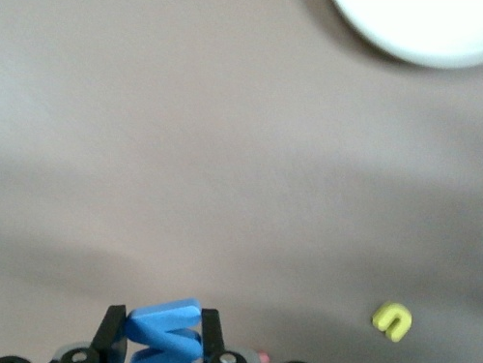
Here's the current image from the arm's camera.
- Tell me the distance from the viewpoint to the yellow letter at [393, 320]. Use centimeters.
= 30.0
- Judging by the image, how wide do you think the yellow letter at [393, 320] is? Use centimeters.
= 2.8
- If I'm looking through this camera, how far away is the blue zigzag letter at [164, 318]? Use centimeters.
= 14.4
